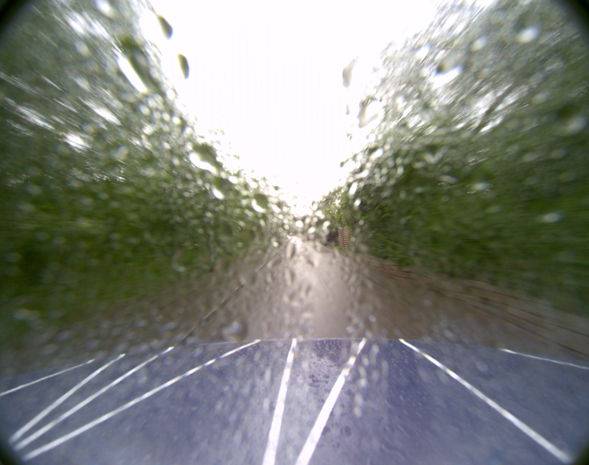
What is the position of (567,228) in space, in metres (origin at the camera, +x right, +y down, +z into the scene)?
(2.99, -0.06, 2.28)

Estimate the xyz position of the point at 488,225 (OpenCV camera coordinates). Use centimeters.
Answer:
(324, -16, 347)

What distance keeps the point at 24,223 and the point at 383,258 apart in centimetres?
904

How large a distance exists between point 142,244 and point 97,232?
2.06 meters

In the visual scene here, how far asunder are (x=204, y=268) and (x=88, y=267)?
10.8 feet

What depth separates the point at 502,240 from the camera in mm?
3285

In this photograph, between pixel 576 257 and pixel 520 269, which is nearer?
pixel 576 257

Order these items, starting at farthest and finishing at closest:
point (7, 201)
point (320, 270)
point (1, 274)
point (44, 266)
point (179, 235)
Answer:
point (320, 270)
point (179, 235)
point (44, 266)
point (1, 274)
point (7, 201)

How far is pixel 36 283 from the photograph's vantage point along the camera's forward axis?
365cm

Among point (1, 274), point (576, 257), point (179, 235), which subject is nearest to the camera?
point (576, 257)

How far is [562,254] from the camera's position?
2.46 meters

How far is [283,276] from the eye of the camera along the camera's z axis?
26.8 feet

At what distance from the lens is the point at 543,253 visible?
2.64m

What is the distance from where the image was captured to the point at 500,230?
291 centimetres

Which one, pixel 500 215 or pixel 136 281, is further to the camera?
pixel 136 281

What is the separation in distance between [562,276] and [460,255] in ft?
4.94

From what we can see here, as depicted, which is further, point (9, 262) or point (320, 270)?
point (320, 270)

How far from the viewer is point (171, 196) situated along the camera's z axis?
22.4 ft

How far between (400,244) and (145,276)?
6.96 metres

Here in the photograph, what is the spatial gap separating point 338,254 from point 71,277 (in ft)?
45.4

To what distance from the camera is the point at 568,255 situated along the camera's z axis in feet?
8.10

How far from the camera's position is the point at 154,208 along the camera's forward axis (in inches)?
272

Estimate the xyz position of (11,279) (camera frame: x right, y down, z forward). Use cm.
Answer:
(-467, 73, 340)
